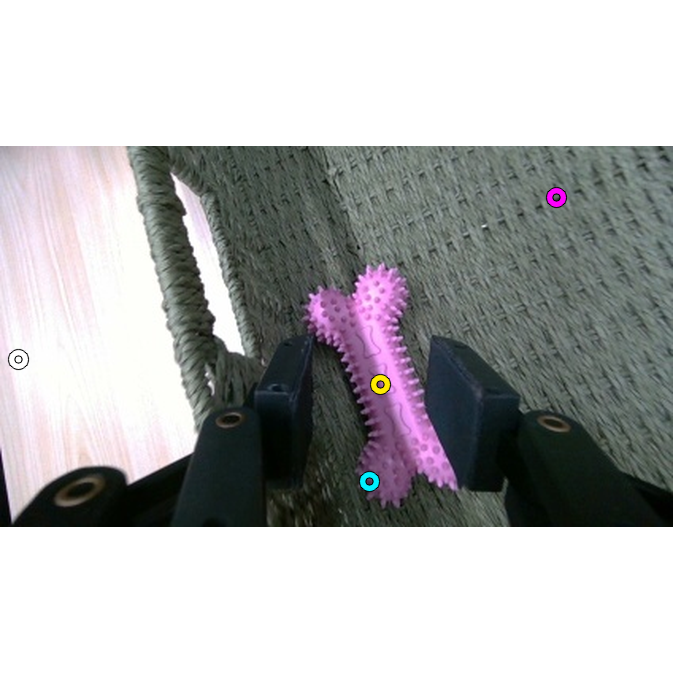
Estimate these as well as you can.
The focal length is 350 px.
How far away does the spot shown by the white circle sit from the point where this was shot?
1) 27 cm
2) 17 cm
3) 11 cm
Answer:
1
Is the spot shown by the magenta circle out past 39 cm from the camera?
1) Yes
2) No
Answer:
2
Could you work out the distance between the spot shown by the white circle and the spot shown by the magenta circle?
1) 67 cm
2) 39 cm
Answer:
2
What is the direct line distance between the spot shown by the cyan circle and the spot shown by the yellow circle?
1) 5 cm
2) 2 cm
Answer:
1
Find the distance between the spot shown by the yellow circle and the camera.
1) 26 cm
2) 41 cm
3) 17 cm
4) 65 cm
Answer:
3
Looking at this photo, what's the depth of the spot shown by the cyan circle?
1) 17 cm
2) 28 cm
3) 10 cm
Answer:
1
